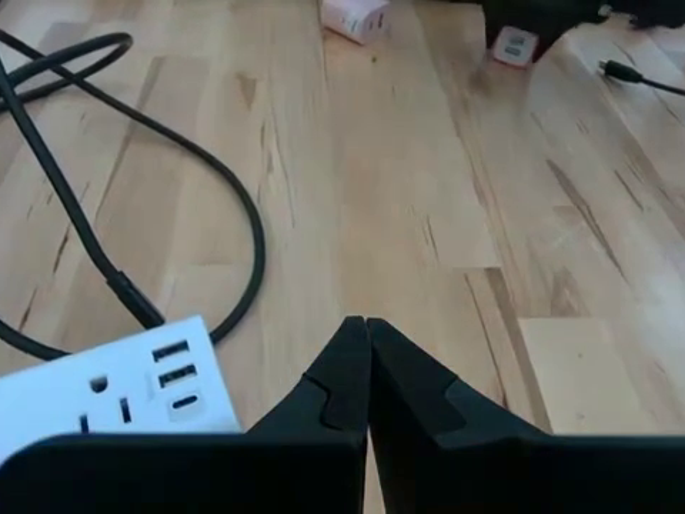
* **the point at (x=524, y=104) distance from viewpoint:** 14 inches
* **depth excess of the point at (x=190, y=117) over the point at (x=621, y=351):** 3 inches
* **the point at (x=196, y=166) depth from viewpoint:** 11 inches
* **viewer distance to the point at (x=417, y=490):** 3 inches
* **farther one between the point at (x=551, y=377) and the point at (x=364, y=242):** The point at (x=364, y=242)
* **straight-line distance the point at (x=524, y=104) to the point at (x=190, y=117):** 10 inches
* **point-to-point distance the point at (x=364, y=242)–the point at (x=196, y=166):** 4 inches
